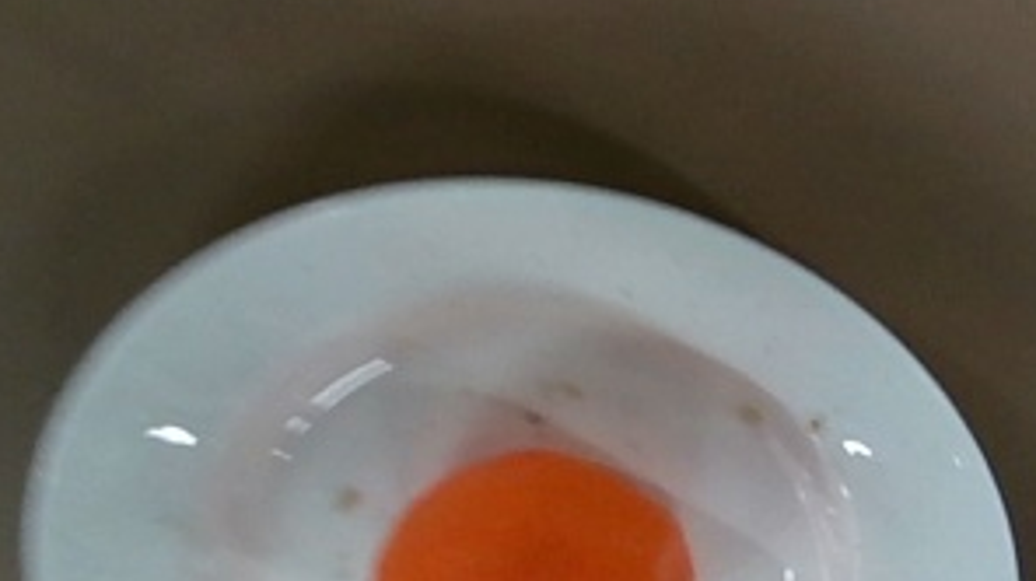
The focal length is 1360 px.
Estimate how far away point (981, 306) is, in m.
0.300
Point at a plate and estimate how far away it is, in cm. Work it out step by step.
Pixel: (372, 341)
Edge pixels: (26, 572), (1013, 572)
Span in pixels = 1013 − 26 = 987 px
Physical span ≈ 22.4 cm
Distance = focal length × physical span ÷ span in pixels = 1360 × 22.4 ÷ 987 = 30.9 cm
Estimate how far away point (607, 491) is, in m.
0.310
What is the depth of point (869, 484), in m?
0.296
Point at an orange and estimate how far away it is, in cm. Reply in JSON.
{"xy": [537, 575], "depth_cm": 29.3}
